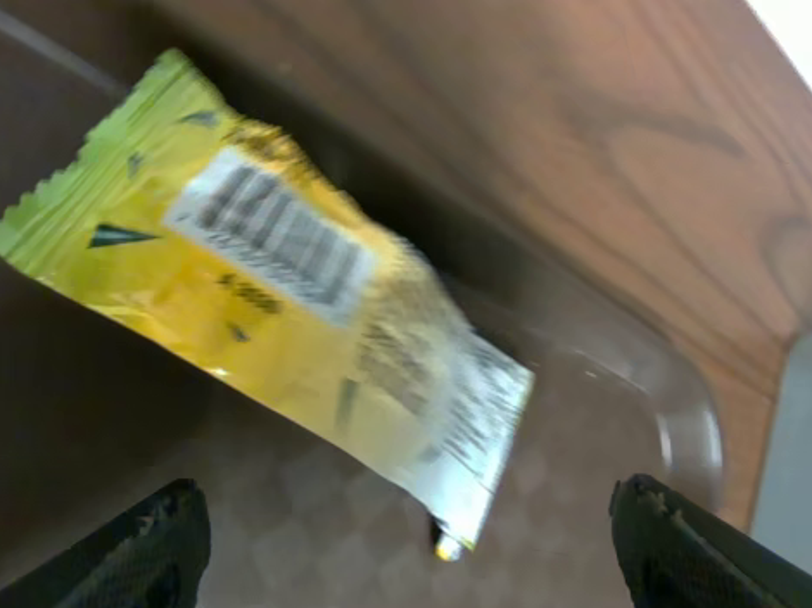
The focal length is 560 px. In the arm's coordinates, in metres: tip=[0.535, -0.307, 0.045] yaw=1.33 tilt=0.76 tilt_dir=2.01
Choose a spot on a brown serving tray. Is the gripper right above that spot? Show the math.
Brown serving tray: pixel (31, 417)
Going straight down, the gripper lands at: (292, 452)
Gap right in the image ≈ -0.052 m
Gap up in the image ≈ 0.013 m
Image right, in the arm's axes = (cos(yaw), sin(yaw)) = (cos(1.33), sin(1.33)) = (0.238, 0.971)
Image up, in the arm's axes = (-sin(yaw), cos(yaw)) = (-0.971, 0.238)
Move = gap right · image right + gap up · image up = -0.052 · (0.238, 0.971) + 0.013 · (-0.971, 0.238) = (-0.025, -0.047) m
Target = tip + move = (0.535, -0.307) + (-0.025, -0.047) = (0.510, -0.354) m
Length of the move = √((-0.025)² + (-0.047)²) = 0.053 m
Lined up (within 0.02 m)? 0.053 ≥ 0.02, so no
